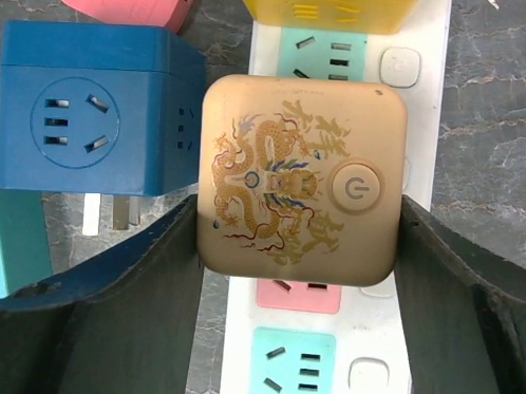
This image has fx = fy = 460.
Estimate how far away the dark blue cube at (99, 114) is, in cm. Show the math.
True size ≈ 5.7 cm
Opposite edges: (96, 193), (104, 25)
Apparent size = √((104 - 96)² + (193 - 25)²) = 168 px
Distance = focal length × true size / apparent size = 460 × 5.7 / 168 = 15.6 cm
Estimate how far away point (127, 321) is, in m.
0.081
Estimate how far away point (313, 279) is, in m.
0.126
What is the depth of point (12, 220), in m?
0.194
